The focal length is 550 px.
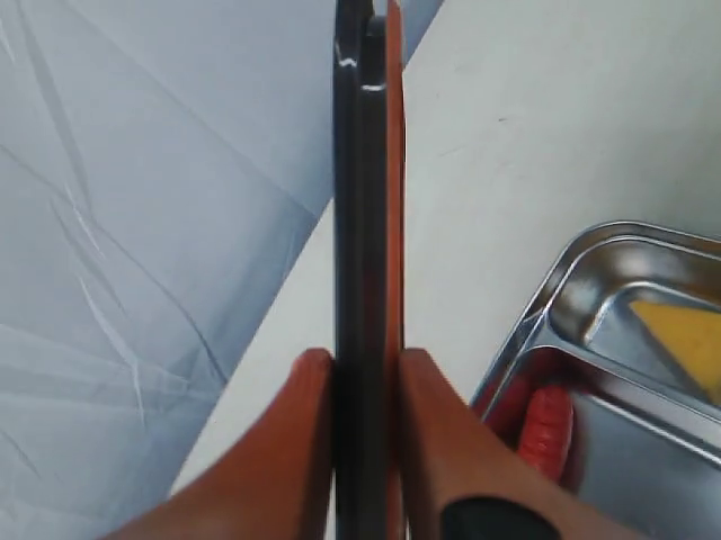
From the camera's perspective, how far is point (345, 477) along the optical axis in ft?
0.34

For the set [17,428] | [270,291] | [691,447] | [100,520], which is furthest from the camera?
[270,291]

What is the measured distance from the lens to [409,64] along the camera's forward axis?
821 millimetres

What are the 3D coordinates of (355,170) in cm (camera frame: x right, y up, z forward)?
(-0.1, 1.3, 10.0)

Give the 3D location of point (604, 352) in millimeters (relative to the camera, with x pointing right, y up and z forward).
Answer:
(168, -74, 383)

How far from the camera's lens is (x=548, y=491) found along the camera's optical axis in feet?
0.23

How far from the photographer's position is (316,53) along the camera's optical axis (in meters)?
0.76

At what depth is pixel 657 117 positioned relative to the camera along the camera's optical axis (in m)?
0.49

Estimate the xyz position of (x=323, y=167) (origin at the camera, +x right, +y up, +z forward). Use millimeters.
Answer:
(-52, 114, 811)

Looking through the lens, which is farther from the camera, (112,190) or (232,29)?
(232,29)

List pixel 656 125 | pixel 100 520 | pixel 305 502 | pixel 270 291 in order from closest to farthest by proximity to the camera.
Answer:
pixel 305 502 < pixel 656 125 < pixel 100 520 < pixel 270 291

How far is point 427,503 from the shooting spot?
3.03 inches

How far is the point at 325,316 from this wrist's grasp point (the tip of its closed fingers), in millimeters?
495

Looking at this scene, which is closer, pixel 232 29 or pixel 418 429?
pixel 418 429

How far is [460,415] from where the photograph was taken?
0.288ft

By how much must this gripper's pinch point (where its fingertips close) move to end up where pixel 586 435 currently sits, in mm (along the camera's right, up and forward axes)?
(147, -93, 246)

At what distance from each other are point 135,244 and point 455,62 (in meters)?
0.47

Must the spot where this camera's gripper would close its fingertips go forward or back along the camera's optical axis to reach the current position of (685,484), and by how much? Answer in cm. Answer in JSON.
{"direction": "forward", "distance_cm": 19.9}

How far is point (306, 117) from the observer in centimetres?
77.3

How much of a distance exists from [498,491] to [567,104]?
0.57 m

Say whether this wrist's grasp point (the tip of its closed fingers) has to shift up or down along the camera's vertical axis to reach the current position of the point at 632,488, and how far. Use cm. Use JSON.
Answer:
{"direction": "down", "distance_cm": 11.4}

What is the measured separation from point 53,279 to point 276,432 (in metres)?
0.56

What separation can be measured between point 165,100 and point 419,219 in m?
0.31

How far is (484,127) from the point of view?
63.3 cm

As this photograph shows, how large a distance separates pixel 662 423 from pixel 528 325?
3.72 inches

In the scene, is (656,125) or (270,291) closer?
(656,125)

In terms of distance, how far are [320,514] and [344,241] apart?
0.150ft
